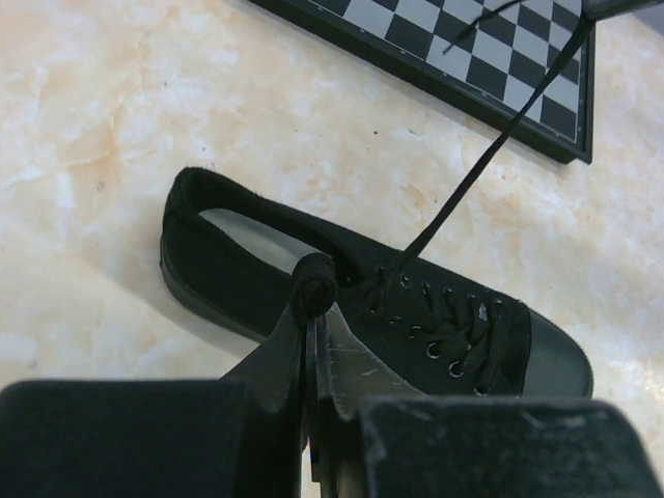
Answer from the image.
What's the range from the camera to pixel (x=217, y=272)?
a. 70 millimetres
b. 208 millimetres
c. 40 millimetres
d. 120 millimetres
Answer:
b
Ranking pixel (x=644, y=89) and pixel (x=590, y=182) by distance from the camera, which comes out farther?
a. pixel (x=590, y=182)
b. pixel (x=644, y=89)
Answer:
b
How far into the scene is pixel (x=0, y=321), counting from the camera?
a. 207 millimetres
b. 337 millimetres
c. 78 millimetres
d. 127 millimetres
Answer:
a
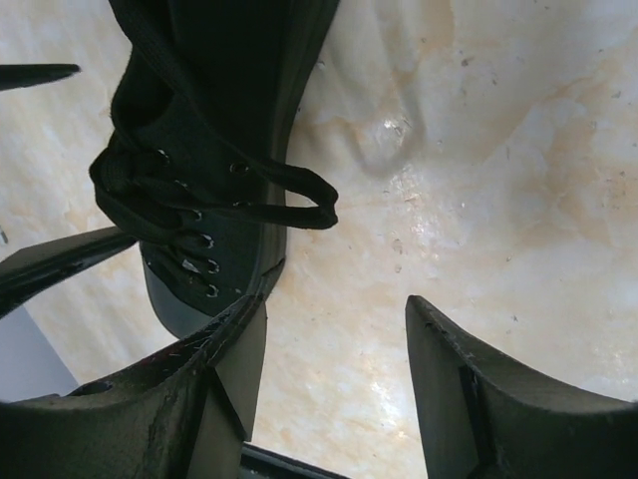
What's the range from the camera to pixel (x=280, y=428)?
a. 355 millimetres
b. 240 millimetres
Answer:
a
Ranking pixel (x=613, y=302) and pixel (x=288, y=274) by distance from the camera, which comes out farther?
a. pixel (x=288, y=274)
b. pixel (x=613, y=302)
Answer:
a
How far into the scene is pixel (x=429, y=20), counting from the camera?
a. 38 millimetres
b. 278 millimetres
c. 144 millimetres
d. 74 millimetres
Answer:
c
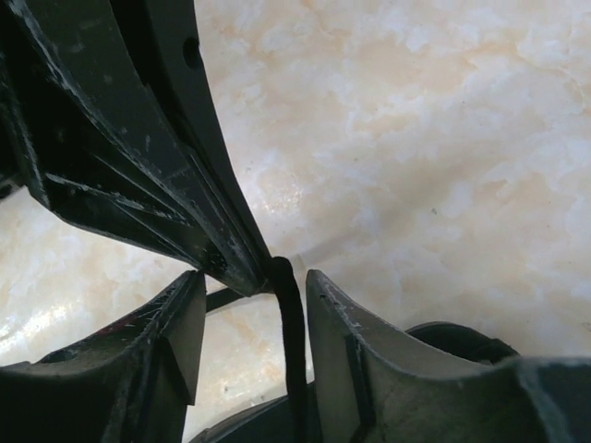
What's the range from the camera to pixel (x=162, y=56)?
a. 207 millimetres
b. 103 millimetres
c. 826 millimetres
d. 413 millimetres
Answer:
b
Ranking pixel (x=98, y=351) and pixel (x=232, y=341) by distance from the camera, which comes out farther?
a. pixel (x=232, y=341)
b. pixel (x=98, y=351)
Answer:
a
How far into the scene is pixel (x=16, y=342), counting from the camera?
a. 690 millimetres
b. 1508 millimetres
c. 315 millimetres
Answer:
c
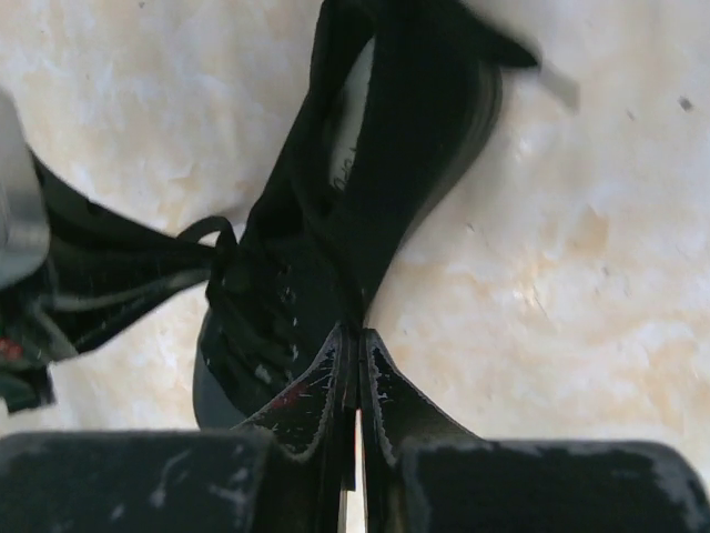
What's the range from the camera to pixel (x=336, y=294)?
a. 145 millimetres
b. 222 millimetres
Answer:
b
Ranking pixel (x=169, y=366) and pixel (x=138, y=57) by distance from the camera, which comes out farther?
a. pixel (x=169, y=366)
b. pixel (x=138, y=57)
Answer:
a
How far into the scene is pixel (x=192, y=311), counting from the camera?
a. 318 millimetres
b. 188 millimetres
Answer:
a
